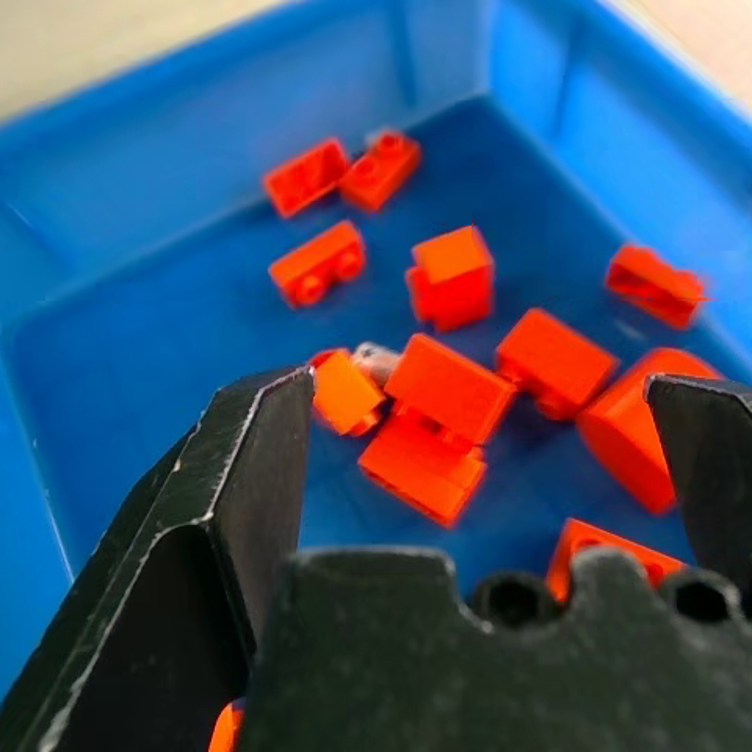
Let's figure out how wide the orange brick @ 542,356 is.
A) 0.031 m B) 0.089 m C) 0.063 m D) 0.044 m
A) 0.031 m
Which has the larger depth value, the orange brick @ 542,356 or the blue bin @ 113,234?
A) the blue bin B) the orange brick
A) the blue bin
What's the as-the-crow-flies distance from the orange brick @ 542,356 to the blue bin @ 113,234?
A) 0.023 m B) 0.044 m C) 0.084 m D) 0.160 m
D) 0.160 m
